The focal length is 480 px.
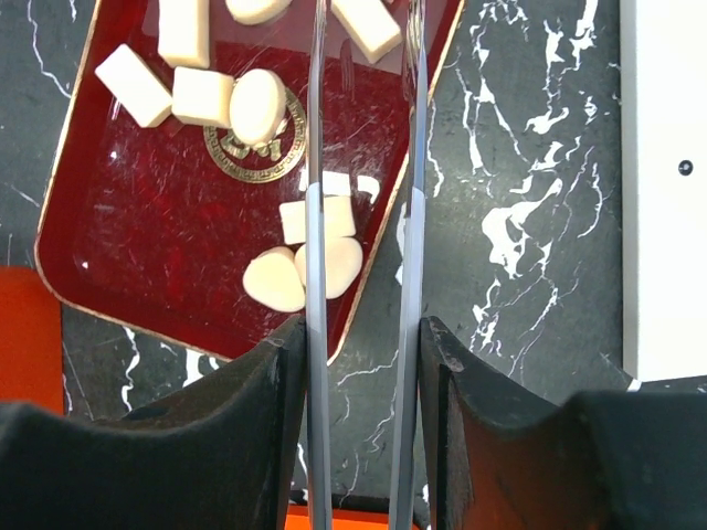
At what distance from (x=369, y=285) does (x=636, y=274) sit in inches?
5.56

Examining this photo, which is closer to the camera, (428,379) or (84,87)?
(428,379)

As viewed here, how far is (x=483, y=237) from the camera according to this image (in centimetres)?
25.9

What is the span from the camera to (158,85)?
0.801 ft

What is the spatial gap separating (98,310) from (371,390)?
0.152 metres

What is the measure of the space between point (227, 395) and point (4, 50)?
0.917ft

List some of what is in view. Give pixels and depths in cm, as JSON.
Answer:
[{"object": "tabletop", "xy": [537, 221], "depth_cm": 25.5}]

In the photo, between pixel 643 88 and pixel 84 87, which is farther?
pixel 84 87

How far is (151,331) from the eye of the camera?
25.8 cm

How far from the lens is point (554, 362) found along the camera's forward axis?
0.264m

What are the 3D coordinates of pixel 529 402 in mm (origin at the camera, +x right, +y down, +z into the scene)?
(29, 23, 77)

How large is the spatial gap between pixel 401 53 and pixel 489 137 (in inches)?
2.50

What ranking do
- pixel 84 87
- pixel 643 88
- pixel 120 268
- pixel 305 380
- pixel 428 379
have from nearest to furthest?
1. pixel 428 379
2. pixel 305 380
3. pixel 643 88
4. pixel 84 87
5. pixel 120 268

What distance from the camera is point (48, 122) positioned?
0.885 ft

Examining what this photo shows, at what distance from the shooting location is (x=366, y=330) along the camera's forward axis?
0.888 feet

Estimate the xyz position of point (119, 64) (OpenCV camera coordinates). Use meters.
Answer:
(-0.115, -0.099, 0.244)

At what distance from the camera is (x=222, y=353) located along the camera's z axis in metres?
0.258

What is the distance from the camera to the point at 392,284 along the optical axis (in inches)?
10.47
